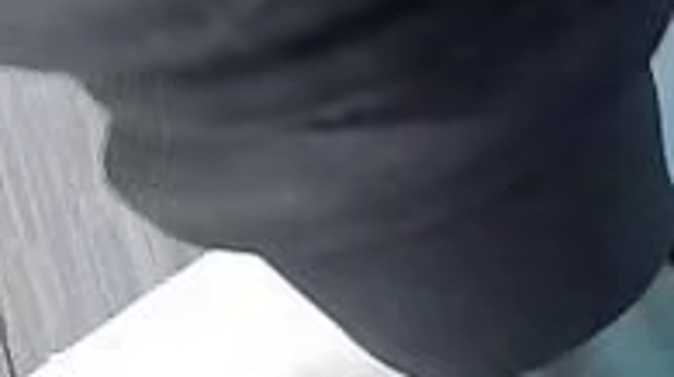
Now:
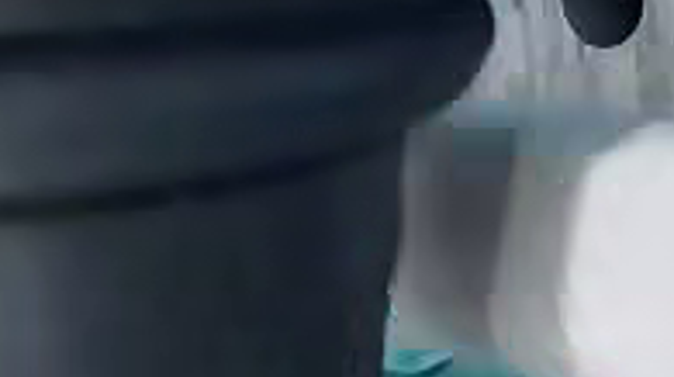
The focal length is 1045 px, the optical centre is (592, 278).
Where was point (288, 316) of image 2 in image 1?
on the gripper
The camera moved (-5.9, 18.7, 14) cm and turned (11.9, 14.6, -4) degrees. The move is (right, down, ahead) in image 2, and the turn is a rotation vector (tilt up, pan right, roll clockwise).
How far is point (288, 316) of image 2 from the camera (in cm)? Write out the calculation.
In image 1: it moves with the camera, so can't triangulate
Depth by eye: about 5.3 cm
